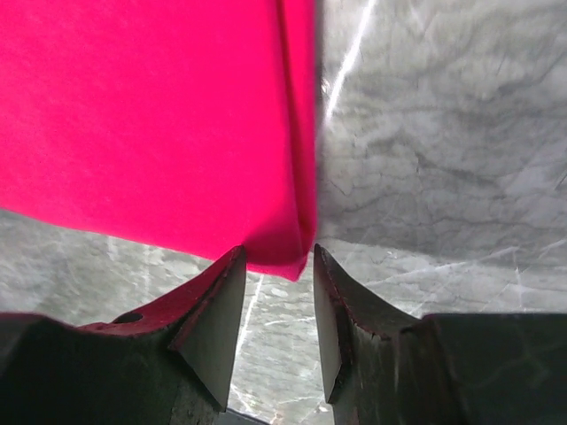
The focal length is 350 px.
### Is it the spot at 86,238 or the spot at 334,342 that's farther from the camera? Answer in a sentence.
The spot at 86,238 is further.

### camera to the spot at 97,34 longer than camera to the spot at 347,370? Return a boolean.
True

### Checking: how far is the spot at 233,65 from the spot at 460,137? Tell me briefly.
Best guess: 77 millimeters.

### Give me the range from the camera to the spot at 460,137. Answer in a sentence.
Its depth is about 112 millimeters.

### So how far away from us is the spot at 242,235 in this picture? Tell me briefly.
About 161 millimeters from the camera.

### Camera-to-spot at 233,65 range? Answer in a sentence.
The camera is 114 millimeters from the spot at 233,65.

